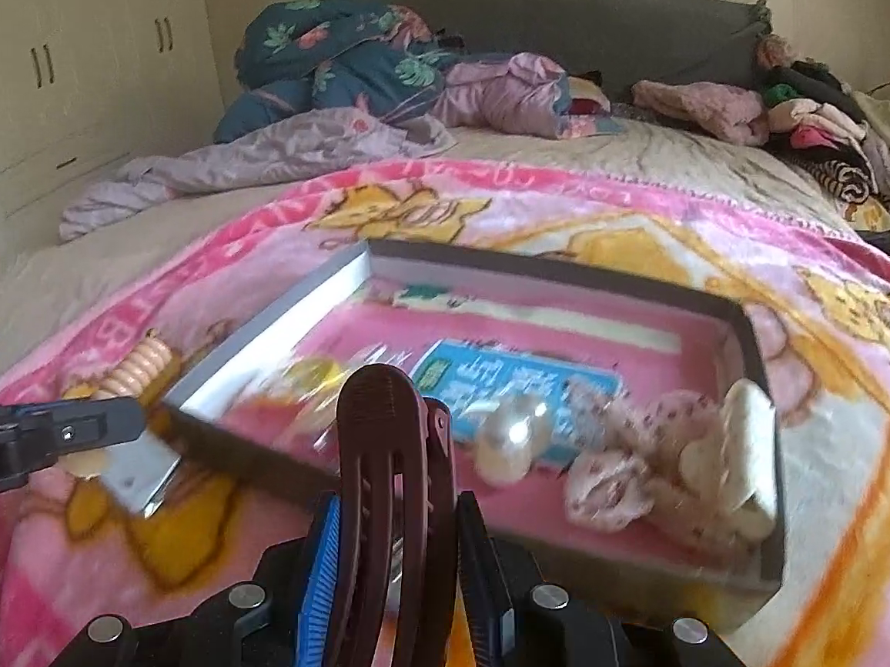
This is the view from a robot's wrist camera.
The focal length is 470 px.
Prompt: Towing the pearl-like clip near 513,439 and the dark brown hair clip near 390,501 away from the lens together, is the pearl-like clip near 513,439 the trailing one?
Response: no

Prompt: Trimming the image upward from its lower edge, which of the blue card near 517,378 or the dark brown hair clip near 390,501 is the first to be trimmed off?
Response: the dark brown hair clip

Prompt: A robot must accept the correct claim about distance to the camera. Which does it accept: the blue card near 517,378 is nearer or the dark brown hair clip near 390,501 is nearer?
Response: the dark brown hair clip is nearer

